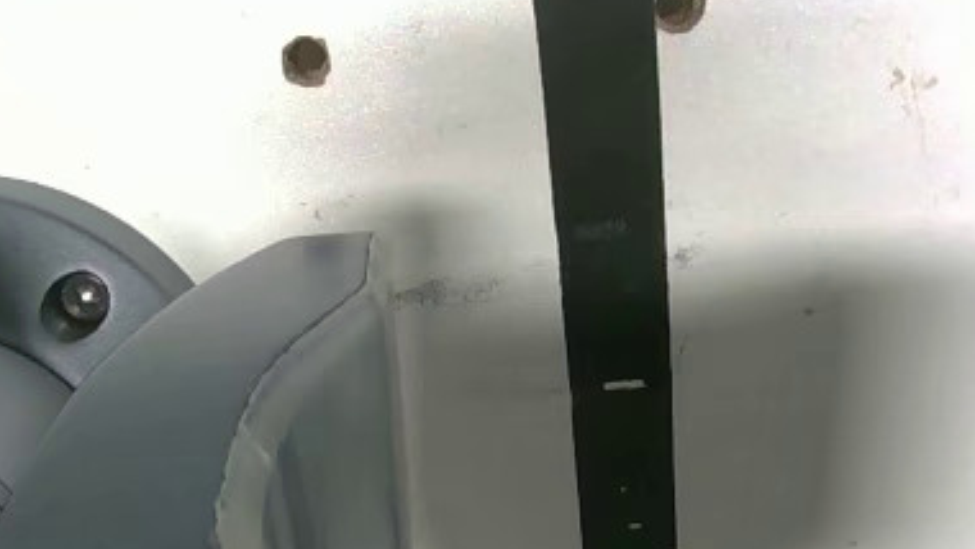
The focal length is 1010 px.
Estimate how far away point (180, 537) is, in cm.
7.7
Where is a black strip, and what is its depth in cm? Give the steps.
Position in the image: (609, 296)
Endpoints: (562, 301), (667, 296)
Size in the image = √((667 - 562)² + (301 - 296)²) = 105 px
True size ≈ 2.0 cm
Distance = focal length × true size / size in the image = 1010 × 2.0 / 105 = 19.2 cm
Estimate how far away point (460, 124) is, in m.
0.179
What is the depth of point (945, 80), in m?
0.170
